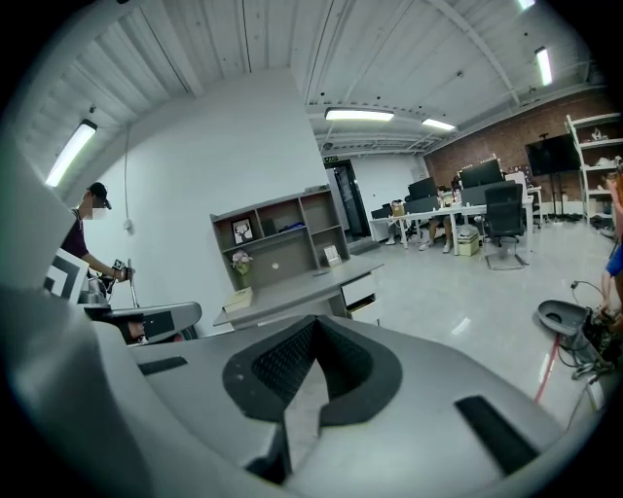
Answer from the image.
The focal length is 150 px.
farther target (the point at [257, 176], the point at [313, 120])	The point at [313, 120]
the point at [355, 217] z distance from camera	423.0 centimetres
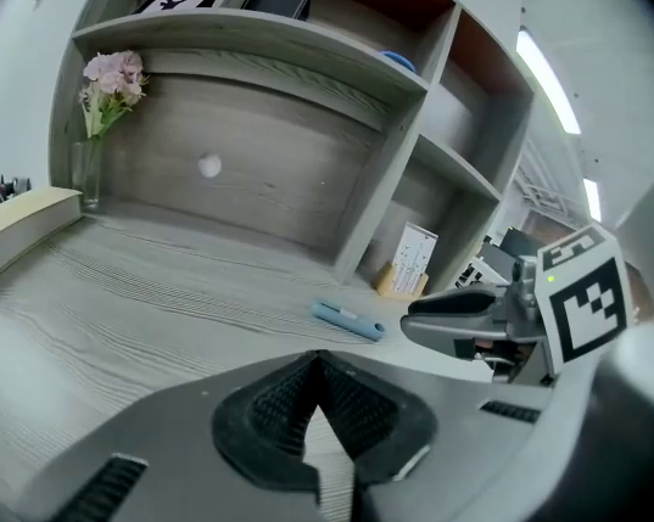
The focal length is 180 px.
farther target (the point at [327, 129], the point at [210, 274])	The point at [327, 129]
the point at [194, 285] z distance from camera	18.4 centimetres
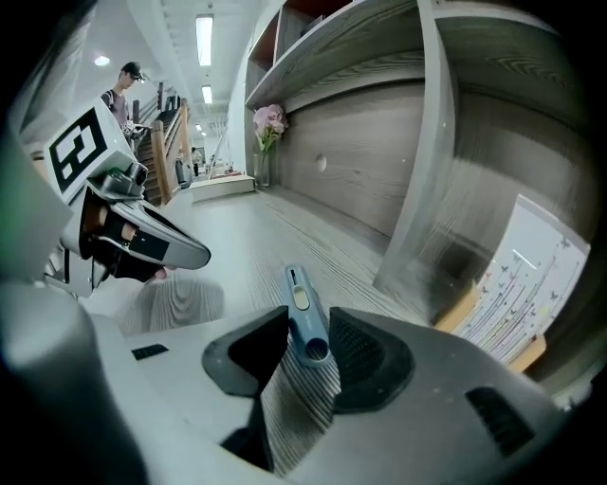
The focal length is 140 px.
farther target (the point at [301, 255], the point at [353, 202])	The point at [353, 202]
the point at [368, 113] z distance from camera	21.0 centimetres
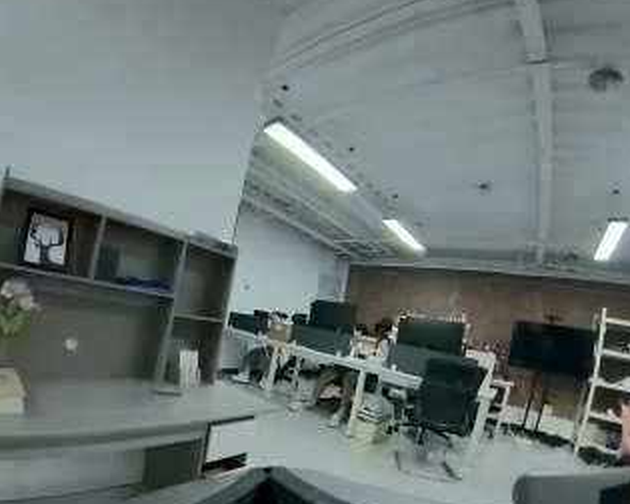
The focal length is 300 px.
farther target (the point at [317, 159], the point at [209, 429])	The point at [317, 159]
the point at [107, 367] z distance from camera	86.8 centimetres
